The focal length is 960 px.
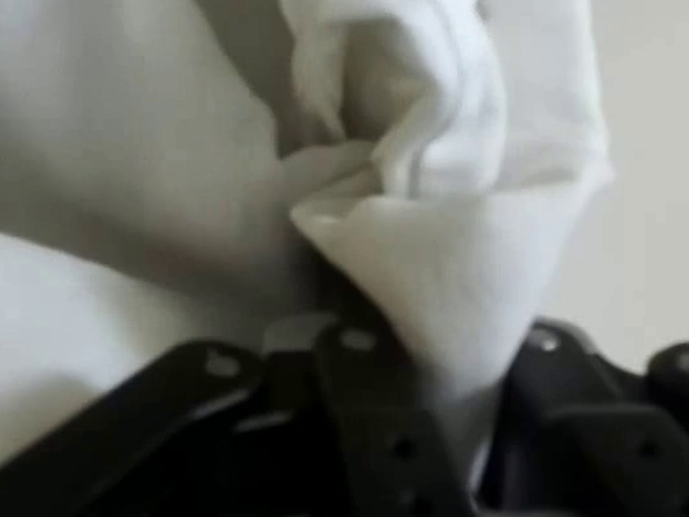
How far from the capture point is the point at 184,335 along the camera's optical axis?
144 millimetres

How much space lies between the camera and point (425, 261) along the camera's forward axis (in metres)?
0.124

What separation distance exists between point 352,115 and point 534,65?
2.6cm

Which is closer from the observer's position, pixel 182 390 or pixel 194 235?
pixel 182 390

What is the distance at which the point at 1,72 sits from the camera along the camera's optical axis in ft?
0.474

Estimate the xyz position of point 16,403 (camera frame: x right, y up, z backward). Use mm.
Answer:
(-46, -20, -130)

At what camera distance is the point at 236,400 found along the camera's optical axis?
114 mm

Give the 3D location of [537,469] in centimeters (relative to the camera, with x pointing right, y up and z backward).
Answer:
(2.1, -2.4, -11.4)

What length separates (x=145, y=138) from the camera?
0.145m

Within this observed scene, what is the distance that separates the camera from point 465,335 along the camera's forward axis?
0.406ft

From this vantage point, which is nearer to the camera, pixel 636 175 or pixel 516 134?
pixel 516 134

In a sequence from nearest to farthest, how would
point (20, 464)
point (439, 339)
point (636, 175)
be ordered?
point (20, 464)
point (439, 339)
point (636, 175)

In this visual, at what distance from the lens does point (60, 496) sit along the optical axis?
0.094 metres

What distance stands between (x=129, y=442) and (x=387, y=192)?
48 mm

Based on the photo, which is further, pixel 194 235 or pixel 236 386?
pixel 194 235

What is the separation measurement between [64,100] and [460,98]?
62 mm

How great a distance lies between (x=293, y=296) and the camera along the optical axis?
0.150 meters

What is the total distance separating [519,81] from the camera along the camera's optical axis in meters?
0.137

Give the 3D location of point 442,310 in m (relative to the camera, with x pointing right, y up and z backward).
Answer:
(0.012, -0.006, -0.124)

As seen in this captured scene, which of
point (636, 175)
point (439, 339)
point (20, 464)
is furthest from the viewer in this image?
point (636, 175)

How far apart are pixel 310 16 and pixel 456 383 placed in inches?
2.01

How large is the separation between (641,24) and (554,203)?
0.433m
